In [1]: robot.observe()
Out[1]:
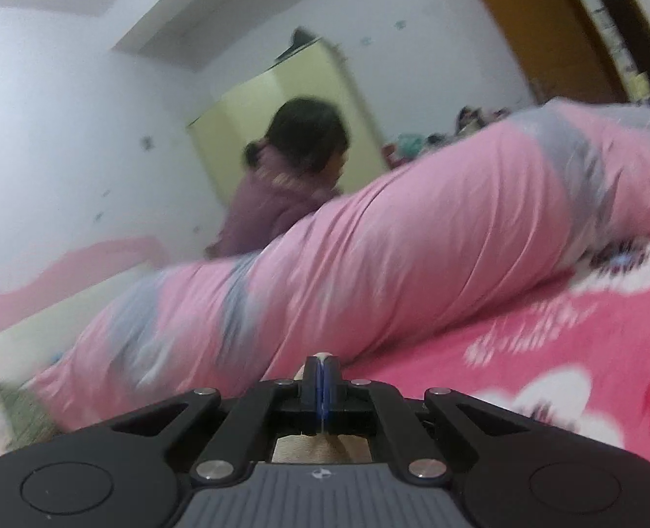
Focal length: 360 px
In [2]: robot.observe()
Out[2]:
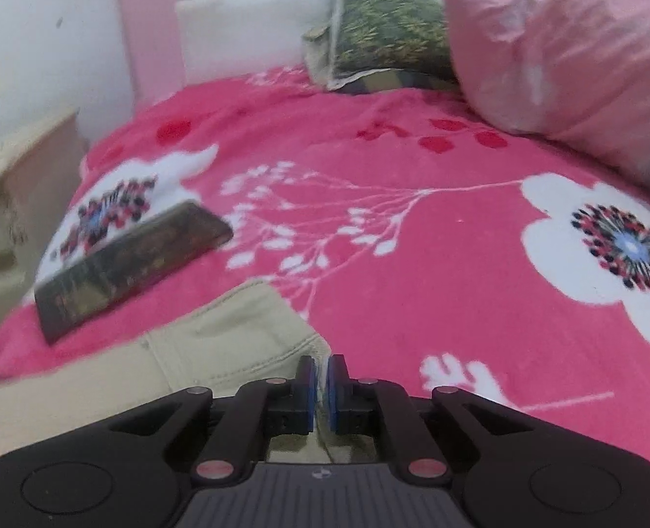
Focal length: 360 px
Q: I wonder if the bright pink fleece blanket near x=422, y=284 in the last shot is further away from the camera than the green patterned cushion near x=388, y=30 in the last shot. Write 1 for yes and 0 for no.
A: 0
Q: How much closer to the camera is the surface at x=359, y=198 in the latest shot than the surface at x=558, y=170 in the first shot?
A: 17.9 cm
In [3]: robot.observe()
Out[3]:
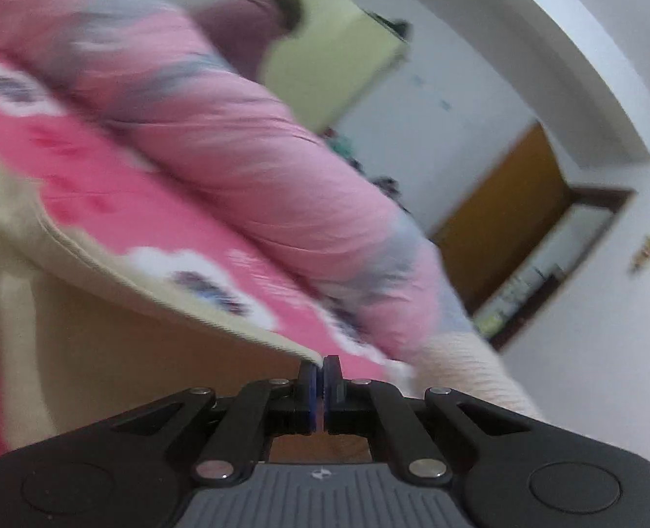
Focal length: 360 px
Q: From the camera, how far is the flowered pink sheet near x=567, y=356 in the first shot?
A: 35.7 cm
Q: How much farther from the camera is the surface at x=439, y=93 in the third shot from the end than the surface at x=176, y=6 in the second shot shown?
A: 142.5 cm
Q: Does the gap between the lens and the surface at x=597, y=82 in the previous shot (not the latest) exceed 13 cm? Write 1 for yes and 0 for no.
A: 1
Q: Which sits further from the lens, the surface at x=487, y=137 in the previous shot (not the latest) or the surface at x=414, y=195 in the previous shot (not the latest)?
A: the surface at x=487, y=137 in the previous shot (not the latest)
